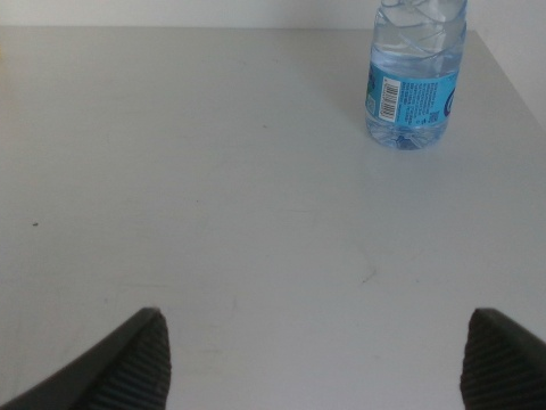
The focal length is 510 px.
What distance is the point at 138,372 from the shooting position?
98 mm

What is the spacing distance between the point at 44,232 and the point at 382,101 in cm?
24.6

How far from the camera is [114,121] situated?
0.435 m

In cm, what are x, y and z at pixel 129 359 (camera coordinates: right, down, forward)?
(-2.6, 2.8, 9.3)

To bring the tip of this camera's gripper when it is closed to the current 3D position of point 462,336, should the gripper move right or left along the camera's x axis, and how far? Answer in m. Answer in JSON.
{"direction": "right", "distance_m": 0.087}

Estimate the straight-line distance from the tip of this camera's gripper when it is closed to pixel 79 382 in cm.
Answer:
5.4

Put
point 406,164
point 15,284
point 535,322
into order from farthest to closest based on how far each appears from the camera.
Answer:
point 406,164
point 15,284
point 535,322

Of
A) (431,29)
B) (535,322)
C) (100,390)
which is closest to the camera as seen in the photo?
(100,390)

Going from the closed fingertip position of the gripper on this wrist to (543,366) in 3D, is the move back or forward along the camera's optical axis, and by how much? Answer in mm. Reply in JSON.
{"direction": "back", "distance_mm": 32}

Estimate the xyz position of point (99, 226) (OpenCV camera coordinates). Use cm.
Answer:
(-11.1, 1.3, 33.4)

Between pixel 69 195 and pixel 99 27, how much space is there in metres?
0.310

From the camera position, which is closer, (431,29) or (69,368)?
(69,368)

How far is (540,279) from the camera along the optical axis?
0.291 m

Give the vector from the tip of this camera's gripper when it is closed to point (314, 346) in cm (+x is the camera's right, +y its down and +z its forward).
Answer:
(1.0, 4.0, 14.2)

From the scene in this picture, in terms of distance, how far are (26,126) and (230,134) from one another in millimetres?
166

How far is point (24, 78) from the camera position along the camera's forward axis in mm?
497

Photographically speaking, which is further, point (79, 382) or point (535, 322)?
point (535, 322)

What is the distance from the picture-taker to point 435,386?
0.792 ft

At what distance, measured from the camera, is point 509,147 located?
0.399 meters

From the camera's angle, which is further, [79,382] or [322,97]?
[322,97]

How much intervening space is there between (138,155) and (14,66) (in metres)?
0.217

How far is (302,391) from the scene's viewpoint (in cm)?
24.2

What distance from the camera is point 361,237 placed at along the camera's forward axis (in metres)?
0.322

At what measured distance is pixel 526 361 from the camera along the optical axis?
89mm

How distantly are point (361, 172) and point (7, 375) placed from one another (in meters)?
0.251

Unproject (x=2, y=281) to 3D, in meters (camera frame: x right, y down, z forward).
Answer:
(-0.153, 0.043, 0.299)

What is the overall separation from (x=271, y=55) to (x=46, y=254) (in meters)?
0.318
